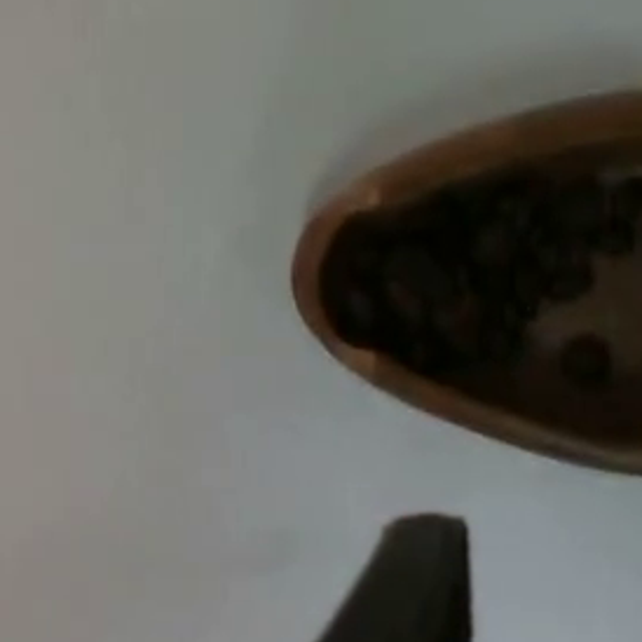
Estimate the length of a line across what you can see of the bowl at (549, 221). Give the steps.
Actual size: about 7.0 cm
Edges: (495, 439), (581, 98)
Size in pixels = sqrt((581 - 495)^2 + (439 - 98)^2) = 352 px
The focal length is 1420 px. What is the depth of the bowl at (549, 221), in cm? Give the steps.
Depth = focal length * actual size / size in pixels = 1420 * 7.0 / 352 = 28.2 cm
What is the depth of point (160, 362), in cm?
30.5
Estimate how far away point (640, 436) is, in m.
0.282
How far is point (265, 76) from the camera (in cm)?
30.4
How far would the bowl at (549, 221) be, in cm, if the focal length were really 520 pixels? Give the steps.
Depth = focal length * actual size / size in pixels = 520 * 7.0 / 352 = 10.3 cm
